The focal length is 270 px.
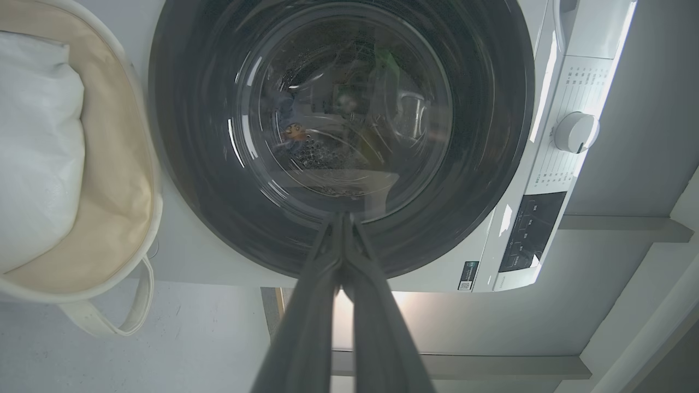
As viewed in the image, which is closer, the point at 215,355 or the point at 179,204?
the point at 179,204

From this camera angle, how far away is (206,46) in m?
0.322

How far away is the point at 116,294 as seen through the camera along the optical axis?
1.838ft

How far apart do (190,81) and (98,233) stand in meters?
0.233

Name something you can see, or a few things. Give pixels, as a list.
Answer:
- dial [574, 132]
- glass [349, 120]

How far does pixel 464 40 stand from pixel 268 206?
1.173 feet

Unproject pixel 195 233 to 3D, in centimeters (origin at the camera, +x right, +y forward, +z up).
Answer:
(-27.8, 48.6, -8.0)

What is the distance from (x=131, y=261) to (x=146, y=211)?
0.075m

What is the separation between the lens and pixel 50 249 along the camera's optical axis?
30.0 cm

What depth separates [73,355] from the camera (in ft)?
1.560

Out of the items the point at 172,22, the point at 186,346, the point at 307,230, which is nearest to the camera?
the point at 172,22

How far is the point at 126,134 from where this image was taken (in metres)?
0.375

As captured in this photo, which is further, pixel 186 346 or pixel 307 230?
pixel 186 346

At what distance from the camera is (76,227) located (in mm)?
337

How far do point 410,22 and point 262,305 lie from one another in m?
1.528

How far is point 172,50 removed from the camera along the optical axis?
0.311 m

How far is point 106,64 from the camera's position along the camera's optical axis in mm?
343

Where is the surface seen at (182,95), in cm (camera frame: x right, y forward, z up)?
(-20.8, 33.4, 12.0)
